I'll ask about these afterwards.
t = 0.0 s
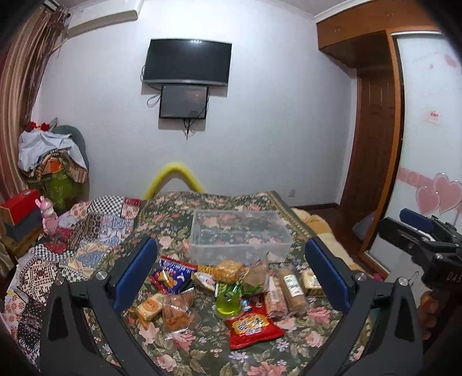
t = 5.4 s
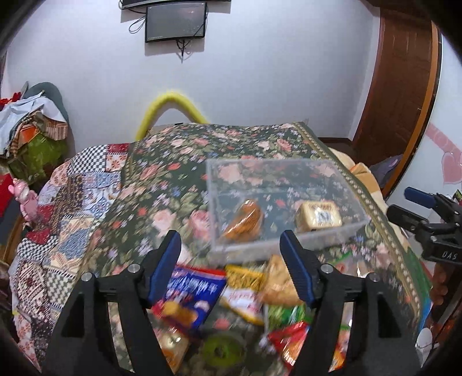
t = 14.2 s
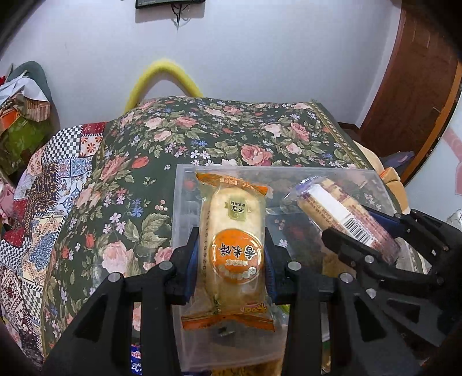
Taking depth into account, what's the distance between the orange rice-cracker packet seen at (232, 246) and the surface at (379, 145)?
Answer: 87.5 inches.
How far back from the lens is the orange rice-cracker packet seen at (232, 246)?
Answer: 3.5 inches.
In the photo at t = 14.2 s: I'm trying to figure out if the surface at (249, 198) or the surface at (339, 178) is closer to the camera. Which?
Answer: The surface at (249, 198).
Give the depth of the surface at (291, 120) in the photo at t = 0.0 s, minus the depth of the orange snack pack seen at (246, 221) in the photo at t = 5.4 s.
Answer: 56.7 inches.
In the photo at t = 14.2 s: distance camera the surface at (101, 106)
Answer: 36.1 inches.
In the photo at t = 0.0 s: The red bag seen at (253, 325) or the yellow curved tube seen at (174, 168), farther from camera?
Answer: The yellow curved tube.
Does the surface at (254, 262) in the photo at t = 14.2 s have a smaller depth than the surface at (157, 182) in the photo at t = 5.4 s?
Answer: Yep.
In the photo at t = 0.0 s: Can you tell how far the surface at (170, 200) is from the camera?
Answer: 30.1 inches.
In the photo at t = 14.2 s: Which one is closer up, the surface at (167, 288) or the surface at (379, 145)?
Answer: The surface at (167, 288).
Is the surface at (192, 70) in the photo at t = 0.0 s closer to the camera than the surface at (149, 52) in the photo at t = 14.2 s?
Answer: Nope.
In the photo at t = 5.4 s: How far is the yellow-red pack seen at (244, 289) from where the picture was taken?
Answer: 7.9 inches.
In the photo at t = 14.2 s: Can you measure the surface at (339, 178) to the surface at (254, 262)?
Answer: 6.2 inches.
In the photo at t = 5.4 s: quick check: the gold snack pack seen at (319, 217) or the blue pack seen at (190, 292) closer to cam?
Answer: The blue pack.
